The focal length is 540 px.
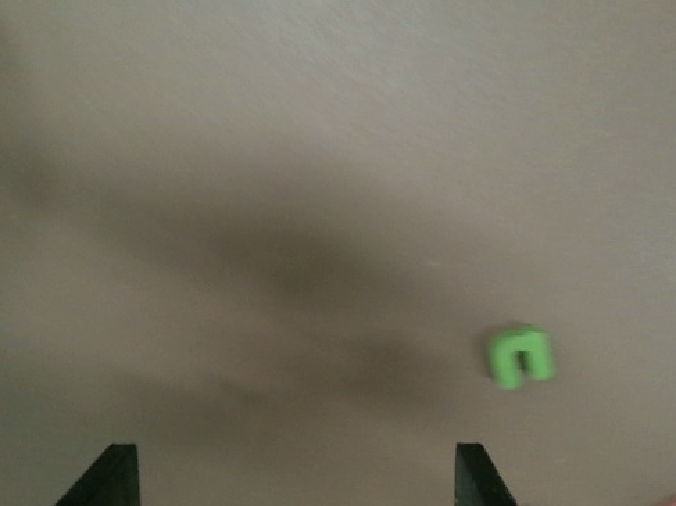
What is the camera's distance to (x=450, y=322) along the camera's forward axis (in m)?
0.236

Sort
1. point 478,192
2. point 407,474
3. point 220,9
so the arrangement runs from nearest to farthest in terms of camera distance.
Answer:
point 220,9 → point 478,192 → point 407,474

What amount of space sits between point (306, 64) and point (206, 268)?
9.2 cm

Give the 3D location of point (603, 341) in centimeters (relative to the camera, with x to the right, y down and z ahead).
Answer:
(11.9, 4.0, 24.1)

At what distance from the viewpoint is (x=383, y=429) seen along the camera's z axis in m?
0.249

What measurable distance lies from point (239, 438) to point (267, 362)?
41 millimetres

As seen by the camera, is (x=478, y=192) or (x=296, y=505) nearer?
(x=478, y=192)

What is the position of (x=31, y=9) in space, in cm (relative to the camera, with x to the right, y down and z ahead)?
(-11.4, -9.1, 19.7)

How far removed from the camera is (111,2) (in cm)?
19.8

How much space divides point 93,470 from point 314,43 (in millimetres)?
161

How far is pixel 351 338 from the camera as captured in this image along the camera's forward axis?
23.7cm

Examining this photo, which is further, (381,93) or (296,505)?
(296,505)

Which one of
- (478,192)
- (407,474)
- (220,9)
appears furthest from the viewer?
(407,474)

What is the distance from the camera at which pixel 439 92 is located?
0.694 feet

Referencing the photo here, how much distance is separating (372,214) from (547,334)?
96mm

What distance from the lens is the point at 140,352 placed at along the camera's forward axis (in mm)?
235

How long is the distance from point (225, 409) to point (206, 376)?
1.9cm

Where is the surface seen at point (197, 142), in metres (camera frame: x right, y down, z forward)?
(-0.056, -0.044, 0.213)

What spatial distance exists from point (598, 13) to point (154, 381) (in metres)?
0.238

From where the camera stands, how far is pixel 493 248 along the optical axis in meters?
0.228

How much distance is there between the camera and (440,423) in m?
0.249

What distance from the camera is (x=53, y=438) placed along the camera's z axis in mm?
243
